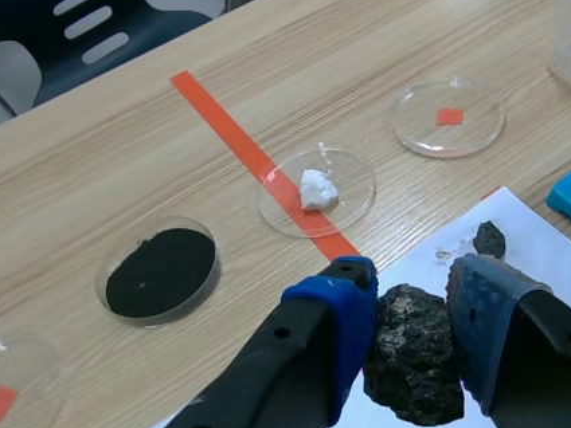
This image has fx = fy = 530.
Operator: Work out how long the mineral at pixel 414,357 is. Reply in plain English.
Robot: Estimated 3.8 cm.
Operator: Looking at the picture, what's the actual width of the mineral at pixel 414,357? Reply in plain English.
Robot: Just about 2.2 cm.
